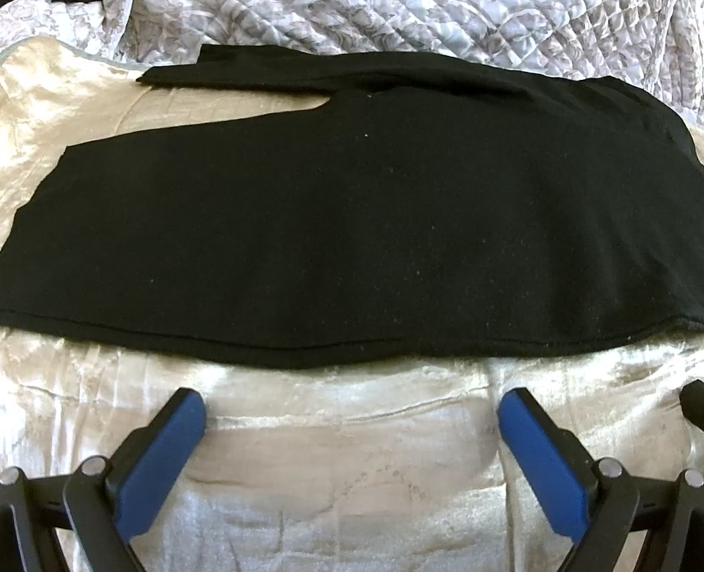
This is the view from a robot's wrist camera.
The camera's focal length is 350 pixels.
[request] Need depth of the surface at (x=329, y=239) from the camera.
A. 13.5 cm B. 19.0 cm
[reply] A
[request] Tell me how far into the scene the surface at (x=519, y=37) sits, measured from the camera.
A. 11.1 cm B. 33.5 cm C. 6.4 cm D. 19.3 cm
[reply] B
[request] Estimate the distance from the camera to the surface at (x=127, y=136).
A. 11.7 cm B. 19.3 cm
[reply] B
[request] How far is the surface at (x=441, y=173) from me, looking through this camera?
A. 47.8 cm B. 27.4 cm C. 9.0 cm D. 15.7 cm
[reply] D
